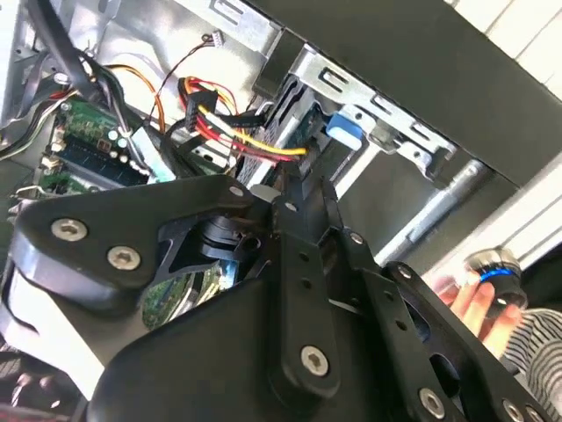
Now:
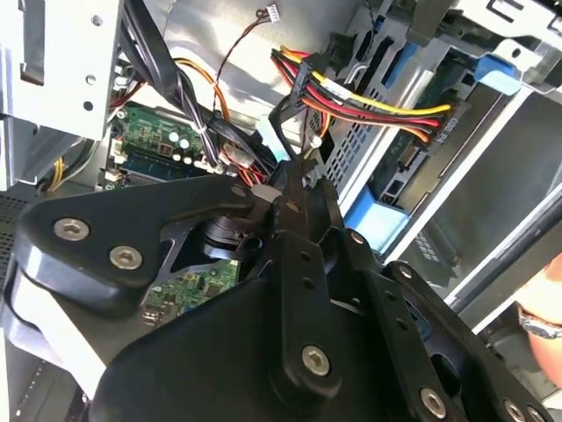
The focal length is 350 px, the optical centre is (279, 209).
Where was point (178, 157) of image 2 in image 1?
[115, 155]
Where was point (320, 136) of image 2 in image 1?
[235, 157]
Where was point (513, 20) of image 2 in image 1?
[341, 91]
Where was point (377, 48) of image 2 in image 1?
[288, 89]
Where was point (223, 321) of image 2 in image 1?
on the gripper
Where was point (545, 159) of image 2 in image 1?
[411, 208]
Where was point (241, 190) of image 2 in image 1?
on the gripper
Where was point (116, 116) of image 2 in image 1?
[59, 107]
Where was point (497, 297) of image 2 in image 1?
hidden
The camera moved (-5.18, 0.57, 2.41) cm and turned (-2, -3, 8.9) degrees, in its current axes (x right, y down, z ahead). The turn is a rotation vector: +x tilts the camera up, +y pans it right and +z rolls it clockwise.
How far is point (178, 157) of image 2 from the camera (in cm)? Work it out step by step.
Same point in image 1: (115, 155)
Lens distortion: small
Without the rotation = (115, 155) rotated by (2, 3, -8.9) degrees = (129, 168)
Disparity in x = 129 - 178 = -49 px
Pixels from centre = 129 - 279 = -150 px
Depth = (focal length * move right - pixels from centre * move ahead) / disparity = (350 * (-5.18) - (-150) * 2.41) / (-49) = (-1813 - (-361.5)) / (-49) = -1451.5 / (-49) = 29.6 cm
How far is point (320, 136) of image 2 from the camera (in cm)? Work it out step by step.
Same point in image 1: (235, 157)
Lens distortion: small
Without the rotation = (235, 157) rotated by (2, 3, -8.9) degrees = (245, 151)
Disparity in x = 245 - 320 = -75 px
Pixels from centre = 245 - 279 = -34 px
Depth = (focal length * move right - pixels from centre * move ahead) / disparity = (350 * (-5.18) - (-34) * 2.41) / (-75) = (-1813 - (-81.94)) / (-75) = -1731.06 / (-75) = 23.1 cm
